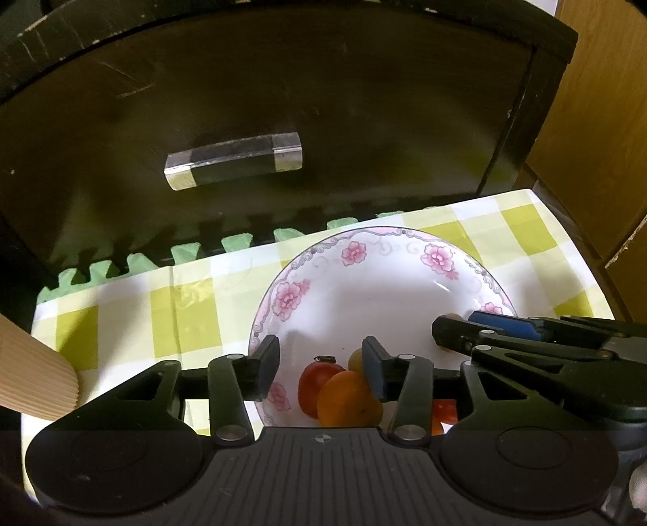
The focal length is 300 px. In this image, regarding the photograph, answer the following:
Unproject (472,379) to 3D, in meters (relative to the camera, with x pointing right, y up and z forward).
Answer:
(0.046, -0.033, 0.081)

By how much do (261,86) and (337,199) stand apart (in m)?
0.115

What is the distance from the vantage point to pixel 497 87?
170 millimetres

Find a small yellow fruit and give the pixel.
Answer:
(356, 357)

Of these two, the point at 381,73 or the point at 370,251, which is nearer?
the point at 381,73

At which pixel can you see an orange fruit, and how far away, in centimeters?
(347, 398), 13.6 centimeters

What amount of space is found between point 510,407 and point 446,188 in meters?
0.239

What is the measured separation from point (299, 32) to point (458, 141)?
0.153m

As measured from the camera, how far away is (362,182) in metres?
0.235

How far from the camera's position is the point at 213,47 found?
0.123 meters

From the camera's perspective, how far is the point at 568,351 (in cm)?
8.9

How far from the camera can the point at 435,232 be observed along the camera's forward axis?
254mm

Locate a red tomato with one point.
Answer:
[313,384]

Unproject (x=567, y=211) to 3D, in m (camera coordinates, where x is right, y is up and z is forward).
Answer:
(0.616, 0.157, 0.563)

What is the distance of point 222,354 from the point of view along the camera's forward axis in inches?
7.83

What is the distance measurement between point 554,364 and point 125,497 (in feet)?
0.417

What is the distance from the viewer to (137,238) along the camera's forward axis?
22.3 centimetres

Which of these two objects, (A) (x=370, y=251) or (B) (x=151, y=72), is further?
(A) (x=370, y=251)

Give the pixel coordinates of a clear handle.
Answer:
(234, 160)

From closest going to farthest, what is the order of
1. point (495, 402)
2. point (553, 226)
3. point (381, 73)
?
point (495, 402) → point (381, 73) → point (553, 226)

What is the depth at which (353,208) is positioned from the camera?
0.258m
